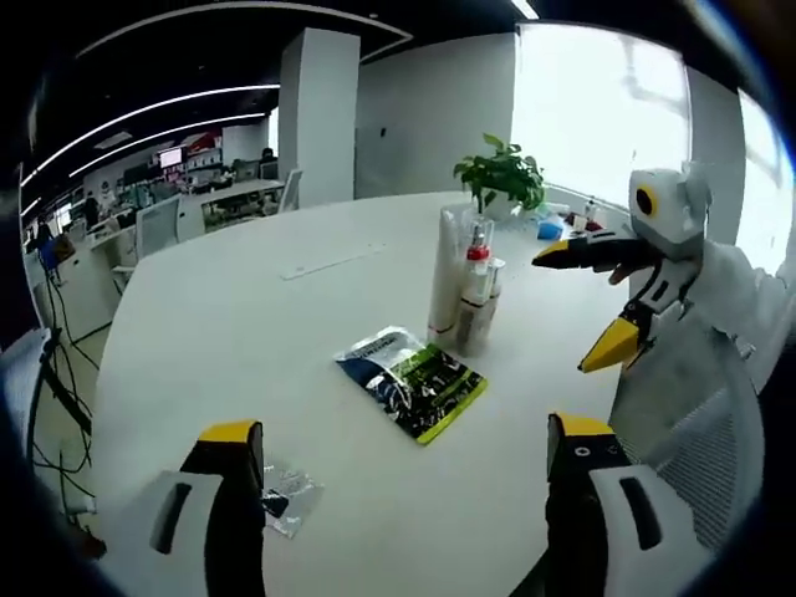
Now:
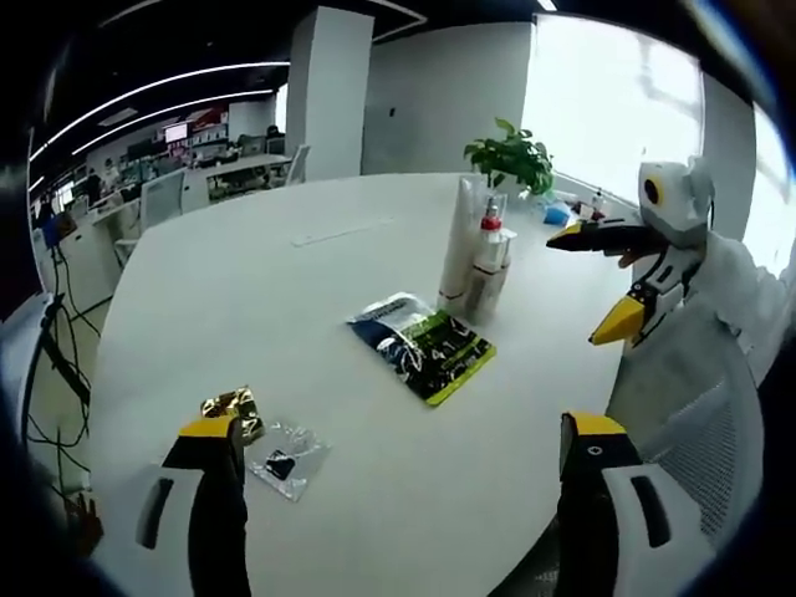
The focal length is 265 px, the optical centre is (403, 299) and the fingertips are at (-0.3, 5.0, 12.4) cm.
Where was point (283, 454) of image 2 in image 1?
[276, 493]
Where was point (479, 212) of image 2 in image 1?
[465, 242]
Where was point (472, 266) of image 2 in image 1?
[459, 299]
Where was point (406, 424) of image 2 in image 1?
[396, 463]
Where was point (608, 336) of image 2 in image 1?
[600, 362]
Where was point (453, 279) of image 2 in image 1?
[441, 312]
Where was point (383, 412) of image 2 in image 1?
[373, 451]
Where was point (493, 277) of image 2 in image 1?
[481, 310]
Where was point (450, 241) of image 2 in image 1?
[436, 275]
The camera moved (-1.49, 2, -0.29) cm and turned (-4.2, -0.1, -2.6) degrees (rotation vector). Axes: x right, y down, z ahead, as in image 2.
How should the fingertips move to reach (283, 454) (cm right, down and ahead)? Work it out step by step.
In image 1: (276, 493)
Lens distortion: too large to triangulate
Estimated depth ≈ 18.2 cm
Right of the camera ≈ -10.3 cm
Down from the camera ≈ 13.3 cm
Offset = (right, down, depth) − fingertips = (-10.3, 13.3, 18.2) − (-0.3, 5.0, 12.4) = (-10.0, 8.3, 5.8) cm
Between the fingers? no
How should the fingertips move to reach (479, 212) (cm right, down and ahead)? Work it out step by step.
In image 1: (465, 242)
Lens distortion: too large to triangulate
Estimated depth ≈ 28.4 cm
Right of the camera ≈ 8.8 cm
Down from the camera ≈ -10.1 cm
Offset = (right, down, depth) − fingertips = (8.8, -10.1, 28.4) − (-0.3, 5.0, 12.4) = (9.1, -15.1, 16.0) cm
Between the fingers? no
